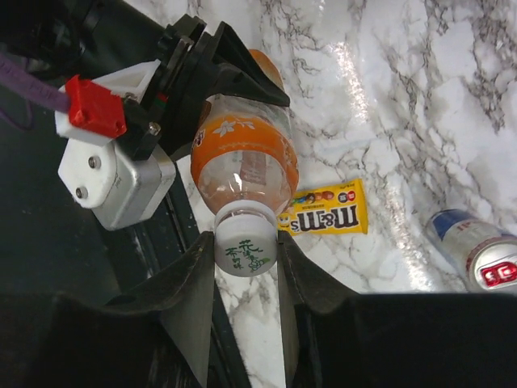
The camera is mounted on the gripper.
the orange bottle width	5.7 cm
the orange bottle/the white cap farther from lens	The orange bottle
